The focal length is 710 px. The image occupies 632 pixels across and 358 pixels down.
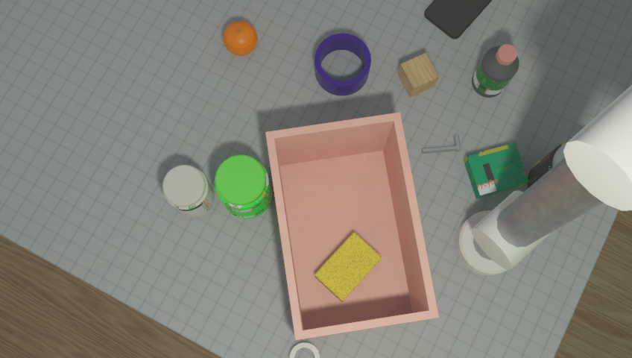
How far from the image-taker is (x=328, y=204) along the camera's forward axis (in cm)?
117.9

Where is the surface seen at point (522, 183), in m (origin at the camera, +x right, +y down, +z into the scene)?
(0.340, 0.008, 1.162)

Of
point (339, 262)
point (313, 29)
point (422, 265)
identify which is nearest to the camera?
point (422, 265)

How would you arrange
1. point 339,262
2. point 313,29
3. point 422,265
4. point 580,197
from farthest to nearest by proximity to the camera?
point 313,29, point 339,262, point 422,265, point 580,197

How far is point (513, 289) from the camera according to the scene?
1152 millimetres

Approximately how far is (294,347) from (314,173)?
0.288m

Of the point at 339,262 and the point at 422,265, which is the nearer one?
the point at 422,265

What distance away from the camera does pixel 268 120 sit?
121.4cm

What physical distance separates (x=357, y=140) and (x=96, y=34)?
511 mm

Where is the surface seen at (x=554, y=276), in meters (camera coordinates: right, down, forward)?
(0.391, 0.159, 1.157)

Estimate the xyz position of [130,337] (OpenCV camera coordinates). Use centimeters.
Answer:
(-52.5, 44.9, 200.1)

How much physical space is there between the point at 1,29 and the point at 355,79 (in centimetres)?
63.4

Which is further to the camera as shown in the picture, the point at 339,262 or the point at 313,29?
the point at 313,29

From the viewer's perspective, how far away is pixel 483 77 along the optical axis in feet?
3.824

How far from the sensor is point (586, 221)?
3.862 feet

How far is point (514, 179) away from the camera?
3.810ft

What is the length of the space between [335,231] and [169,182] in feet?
0.927

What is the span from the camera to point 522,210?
0.857 m

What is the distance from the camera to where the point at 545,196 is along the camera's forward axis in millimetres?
767

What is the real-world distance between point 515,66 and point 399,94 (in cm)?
20.0

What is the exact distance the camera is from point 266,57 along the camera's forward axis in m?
1.240

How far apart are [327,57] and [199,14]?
0.794 ft

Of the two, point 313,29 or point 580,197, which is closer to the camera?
point 580,197
